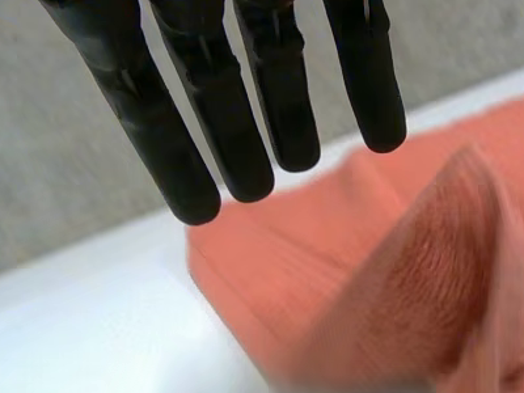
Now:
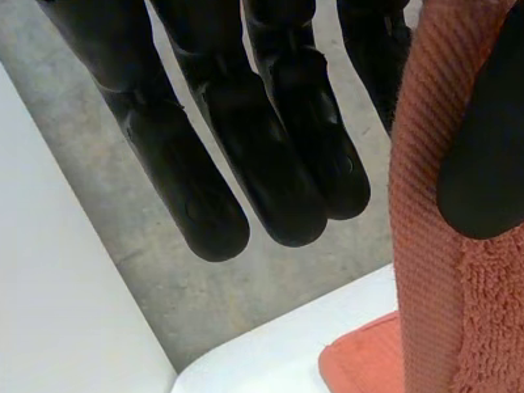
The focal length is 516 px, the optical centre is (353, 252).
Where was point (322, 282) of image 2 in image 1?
[110, 215]
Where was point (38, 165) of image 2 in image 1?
out of view
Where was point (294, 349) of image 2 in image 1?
[53, 281]
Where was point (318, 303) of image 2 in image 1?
[102, 236]
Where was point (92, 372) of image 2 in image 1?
out of view
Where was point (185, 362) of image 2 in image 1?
out of view
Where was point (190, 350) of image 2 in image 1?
out of view
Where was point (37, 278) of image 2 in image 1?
out of view
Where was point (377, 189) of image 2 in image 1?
hidden
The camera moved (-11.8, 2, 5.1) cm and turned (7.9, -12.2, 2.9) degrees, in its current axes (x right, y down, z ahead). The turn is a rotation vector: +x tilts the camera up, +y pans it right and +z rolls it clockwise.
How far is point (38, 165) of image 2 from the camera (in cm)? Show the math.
In image 1: out of view, so can't triangulate
Depth: about 48.6 cm
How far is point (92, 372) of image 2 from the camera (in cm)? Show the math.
In image 1: out of view, so can't triangulate
Depth: about 40.6 cm
